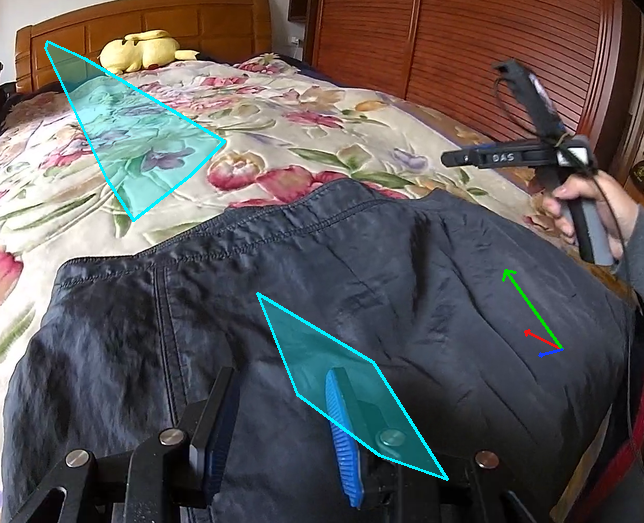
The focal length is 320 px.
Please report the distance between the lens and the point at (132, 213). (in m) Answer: Estimated at 0.328 m.
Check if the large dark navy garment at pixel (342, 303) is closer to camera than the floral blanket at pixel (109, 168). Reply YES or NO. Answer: YES
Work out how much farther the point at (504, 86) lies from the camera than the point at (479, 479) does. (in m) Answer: By about 0.659 m.
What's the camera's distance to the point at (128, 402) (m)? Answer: It's 0.114 m away.
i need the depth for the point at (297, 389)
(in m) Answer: I'd estimate 0.145 m.
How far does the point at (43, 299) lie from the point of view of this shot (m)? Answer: The depth is 0.203 m.
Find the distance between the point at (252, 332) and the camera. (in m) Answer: The point at (252, 332) sits about 0.173 m away.
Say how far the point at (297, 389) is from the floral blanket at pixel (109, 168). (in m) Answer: Estimated: 0.476 m.
